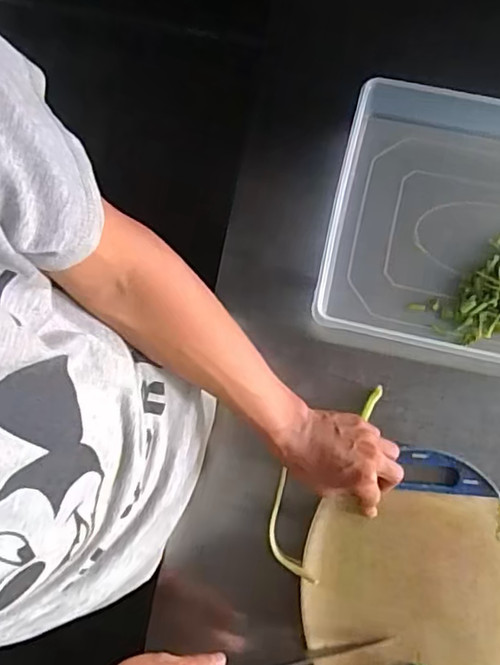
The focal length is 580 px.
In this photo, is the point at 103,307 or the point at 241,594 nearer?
the point at 103,307

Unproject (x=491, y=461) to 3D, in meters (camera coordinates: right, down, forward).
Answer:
(0.261, 0.137, 0.604)

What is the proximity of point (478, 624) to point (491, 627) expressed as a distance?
0.012 m

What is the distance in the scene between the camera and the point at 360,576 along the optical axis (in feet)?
1.937

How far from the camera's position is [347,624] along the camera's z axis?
58.5 centimetres

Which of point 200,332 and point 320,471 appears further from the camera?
point 320,471

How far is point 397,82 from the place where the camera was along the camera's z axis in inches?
23.64

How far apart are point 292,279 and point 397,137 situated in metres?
0.216

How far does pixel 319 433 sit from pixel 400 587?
7.54 inches

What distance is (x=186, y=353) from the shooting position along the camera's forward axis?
1.422 ft

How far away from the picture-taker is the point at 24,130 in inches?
10.87

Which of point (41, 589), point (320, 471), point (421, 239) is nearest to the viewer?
point (41, 589)

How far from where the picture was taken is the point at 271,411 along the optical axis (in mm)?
498

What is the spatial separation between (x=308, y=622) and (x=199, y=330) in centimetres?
34.9

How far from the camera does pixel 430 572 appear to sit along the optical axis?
1.917 feet

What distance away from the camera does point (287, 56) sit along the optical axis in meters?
1.264

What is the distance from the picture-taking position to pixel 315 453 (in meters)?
0.529

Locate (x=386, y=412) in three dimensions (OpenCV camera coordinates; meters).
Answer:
(0.152, 0.087, 0.630)

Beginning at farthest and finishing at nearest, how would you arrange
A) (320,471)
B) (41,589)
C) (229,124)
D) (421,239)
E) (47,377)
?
(229,124) → (421,239) → (320,471) → (41,589) → (47,377)

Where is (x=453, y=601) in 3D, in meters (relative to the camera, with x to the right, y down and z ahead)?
(0.206, 0.268, 0.577)

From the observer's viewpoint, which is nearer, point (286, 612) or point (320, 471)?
point (320, 471)

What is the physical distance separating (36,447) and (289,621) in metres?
0.465

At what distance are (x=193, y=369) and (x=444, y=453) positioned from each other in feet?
1.013
